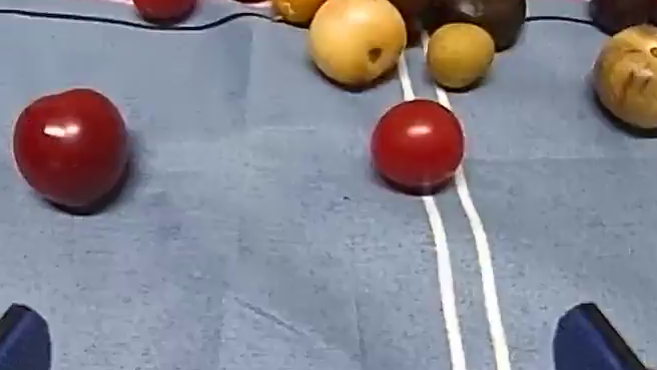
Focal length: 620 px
Question: If you walked around to the far side and faced the camera, would the smaller glossy red fruit at pixel (420, 143) be on your left or right relative to the dark red round fruit at pixel (69, 139)?
Answer: left

Question: From the camera's viewpoint, should the dark red round fruit at pixel (69, 139) be moved right or left to close the sideways gap to the smaller glossy red fruit at pixel (420, 143)?
Answer: right

